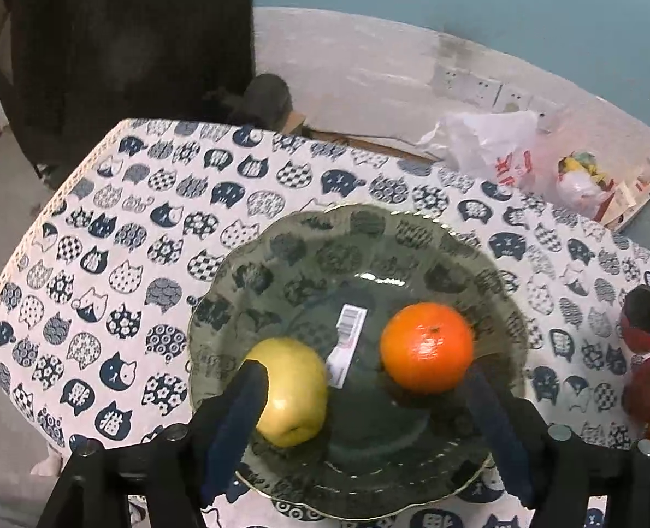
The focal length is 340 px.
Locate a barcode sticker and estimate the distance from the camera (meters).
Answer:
[349,339], 0.273 meters

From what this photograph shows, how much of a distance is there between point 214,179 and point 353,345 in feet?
0.823

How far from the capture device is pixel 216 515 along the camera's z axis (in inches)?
6.80

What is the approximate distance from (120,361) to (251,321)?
0.131 m

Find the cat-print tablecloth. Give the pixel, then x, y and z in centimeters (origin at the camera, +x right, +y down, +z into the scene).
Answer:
[112, 290], at (-22.1, 2.5, 29.5)

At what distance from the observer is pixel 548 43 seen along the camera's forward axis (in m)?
0.521

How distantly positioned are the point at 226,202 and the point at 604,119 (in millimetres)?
903

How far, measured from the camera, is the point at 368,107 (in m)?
0.849

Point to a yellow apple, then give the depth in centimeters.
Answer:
(292, 391), 19.4 centimeters

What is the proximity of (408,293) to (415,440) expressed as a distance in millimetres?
131

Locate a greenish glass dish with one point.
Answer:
[368,225]

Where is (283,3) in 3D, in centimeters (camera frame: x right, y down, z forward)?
(-13.0, -66.8, 66.7)

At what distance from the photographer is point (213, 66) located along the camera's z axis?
26.57 inches

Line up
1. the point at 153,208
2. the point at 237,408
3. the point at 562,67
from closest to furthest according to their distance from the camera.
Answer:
1. the point at 237,408
2. the point at 153,208
3. the point at 562,67

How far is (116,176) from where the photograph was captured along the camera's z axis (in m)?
0.377

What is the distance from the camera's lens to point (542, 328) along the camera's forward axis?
0.254m

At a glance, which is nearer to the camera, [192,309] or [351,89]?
[192,309]

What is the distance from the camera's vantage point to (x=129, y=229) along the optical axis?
33.5 centimetres

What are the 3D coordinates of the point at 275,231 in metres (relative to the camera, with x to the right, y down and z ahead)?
(-0.050, -0.032, 0.328)

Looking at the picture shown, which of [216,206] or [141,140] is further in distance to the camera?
[141,140]

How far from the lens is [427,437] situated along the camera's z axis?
0.219 meters
